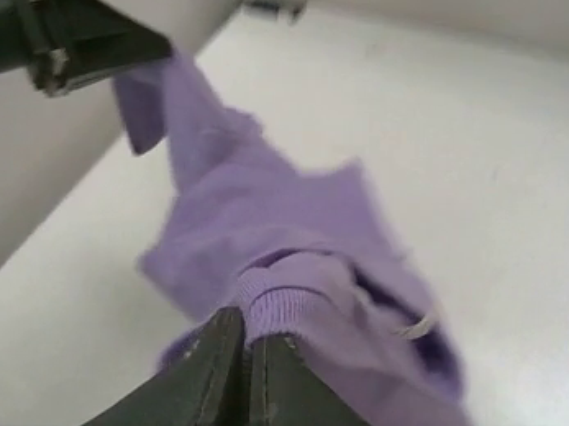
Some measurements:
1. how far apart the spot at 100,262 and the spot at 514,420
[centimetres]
52.0 centimetres.
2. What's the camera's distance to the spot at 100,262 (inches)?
31.7 inches.
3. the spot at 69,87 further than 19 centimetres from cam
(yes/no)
Yes.
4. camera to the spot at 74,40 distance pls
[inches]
18.2 inches.
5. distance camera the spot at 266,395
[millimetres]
93 millimetres.
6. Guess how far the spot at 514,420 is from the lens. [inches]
20.4 inches.
